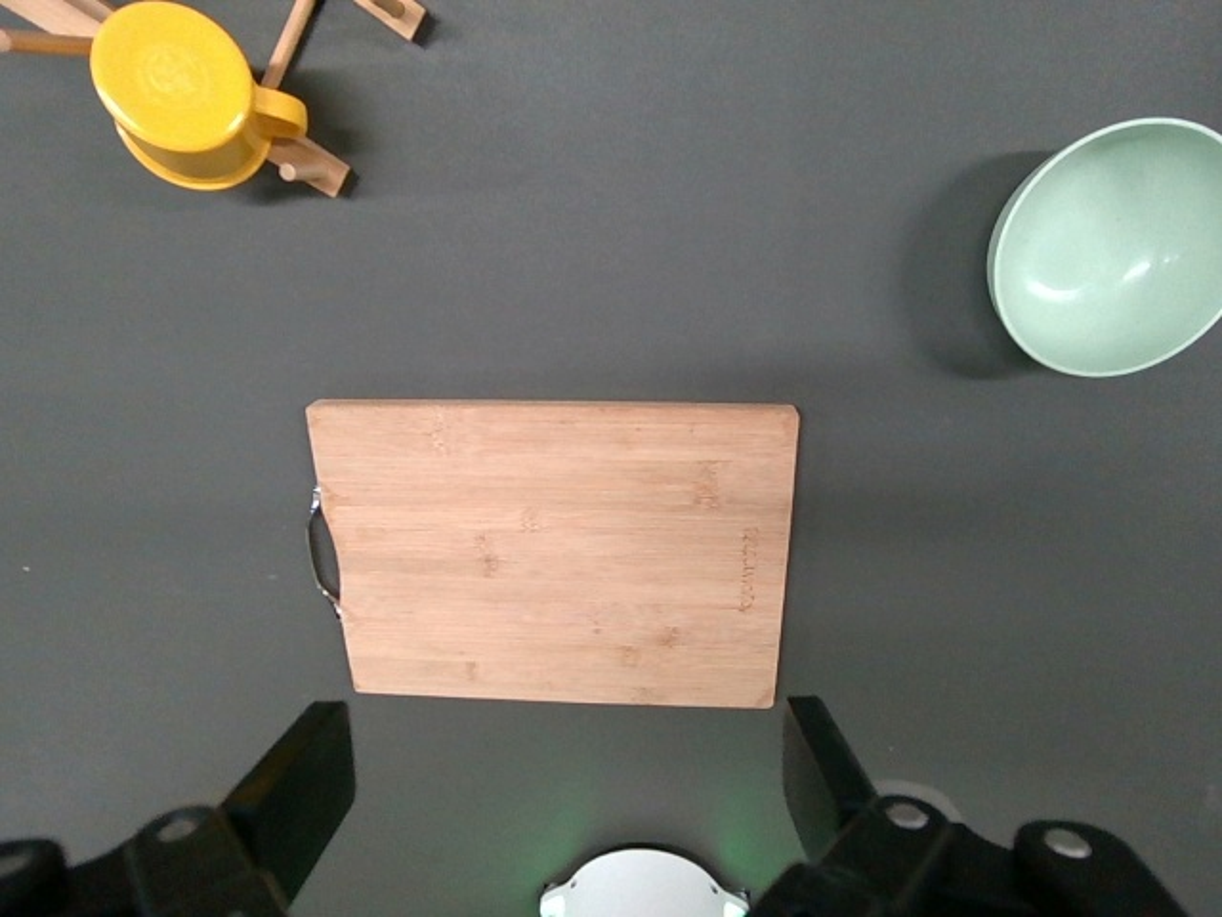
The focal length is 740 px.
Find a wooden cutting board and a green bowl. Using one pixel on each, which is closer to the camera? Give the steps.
Wooden cutting board: pixel (537, 549), depth ≈ 52.6 cm
Green bowl: pixel (1104, 249), depth ≈ 43.4 cm
Depths: 43.4 < 52.6
Closer to the camera: green bowl
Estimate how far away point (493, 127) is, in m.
0.44
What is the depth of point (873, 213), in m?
0.44
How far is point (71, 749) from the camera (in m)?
0.64
